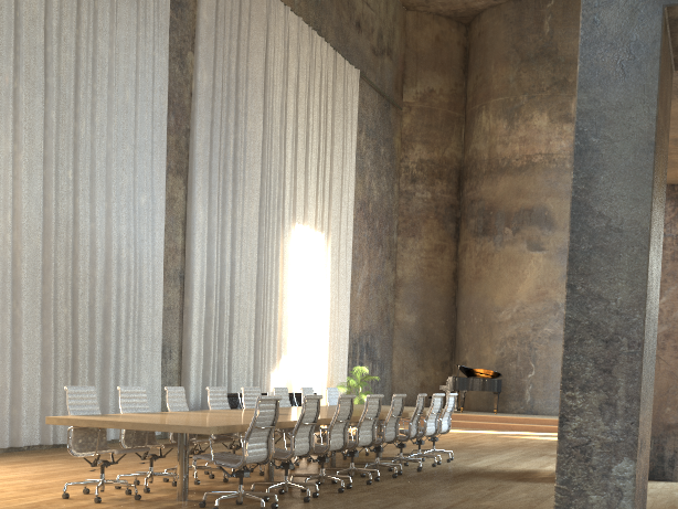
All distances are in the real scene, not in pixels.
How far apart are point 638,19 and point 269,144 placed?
49.8ft

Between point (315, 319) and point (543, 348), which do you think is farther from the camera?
point (543, 348)

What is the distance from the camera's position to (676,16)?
559 cm

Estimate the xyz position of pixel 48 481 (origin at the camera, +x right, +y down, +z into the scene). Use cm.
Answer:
(-301, 233, 994)

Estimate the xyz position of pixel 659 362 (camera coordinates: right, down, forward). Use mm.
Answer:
(4190, 1375, 12470)

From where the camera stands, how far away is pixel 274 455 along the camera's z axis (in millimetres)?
9060

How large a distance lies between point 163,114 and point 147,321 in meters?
3.41

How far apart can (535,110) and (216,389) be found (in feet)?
59.1

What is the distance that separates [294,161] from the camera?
851 inches

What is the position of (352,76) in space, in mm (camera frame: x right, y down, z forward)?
(364, -4181, 24772)

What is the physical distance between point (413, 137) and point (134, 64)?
14.0 metres

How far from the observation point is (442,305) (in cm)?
2885

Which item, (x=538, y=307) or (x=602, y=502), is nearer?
(x=602, y=502)

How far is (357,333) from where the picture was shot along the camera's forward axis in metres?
25.4

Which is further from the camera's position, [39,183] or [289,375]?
[289,375]

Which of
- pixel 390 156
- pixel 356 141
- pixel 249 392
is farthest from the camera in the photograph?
pixel 390 156

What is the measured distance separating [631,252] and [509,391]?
71.3 feet

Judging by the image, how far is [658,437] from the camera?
12.3m

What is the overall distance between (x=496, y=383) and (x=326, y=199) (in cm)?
675

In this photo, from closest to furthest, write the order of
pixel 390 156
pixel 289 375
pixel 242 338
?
pixel 242 338 → pixel 289 375 → pixel 390 156

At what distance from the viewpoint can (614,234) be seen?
17.7 feet

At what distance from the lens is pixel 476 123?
28.7m

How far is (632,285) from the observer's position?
17.5 feet
